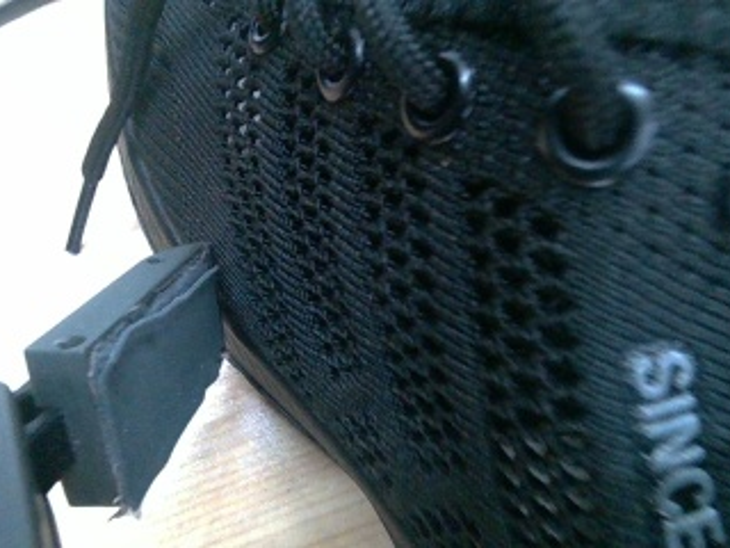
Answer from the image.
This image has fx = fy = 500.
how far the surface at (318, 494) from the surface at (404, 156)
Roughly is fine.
4 in.

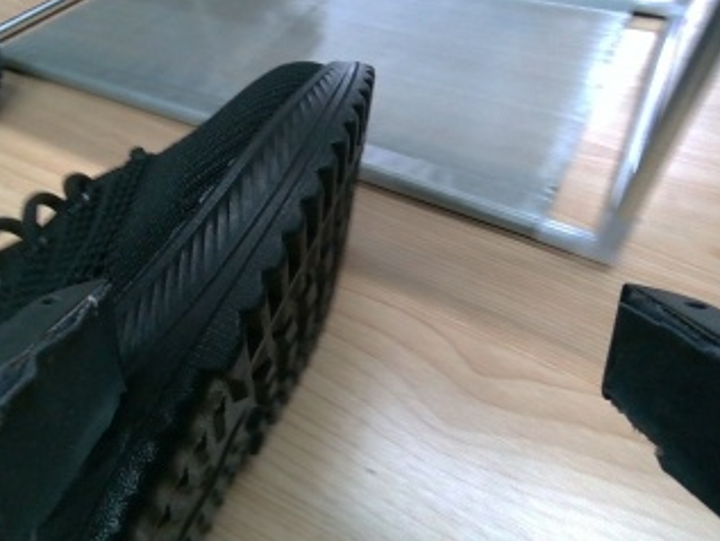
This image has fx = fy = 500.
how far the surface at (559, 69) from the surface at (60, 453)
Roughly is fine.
14 in.

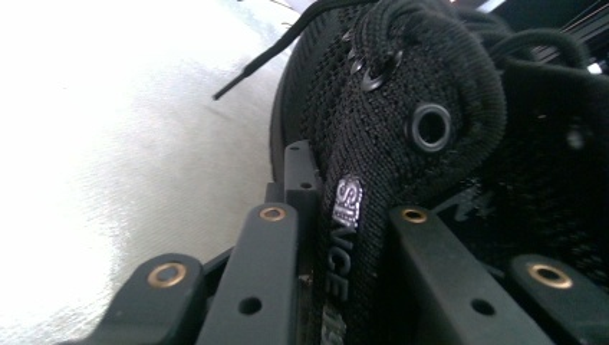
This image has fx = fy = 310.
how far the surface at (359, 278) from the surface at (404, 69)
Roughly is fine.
2 in.

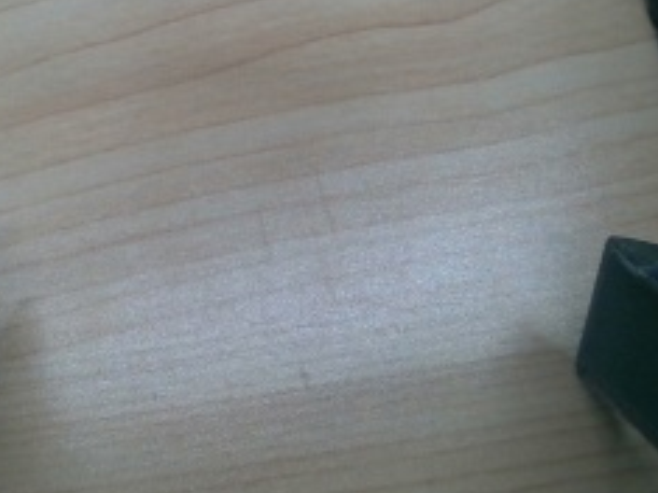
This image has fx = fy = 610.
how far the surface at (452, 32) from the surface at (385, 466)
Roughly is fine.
3 in.

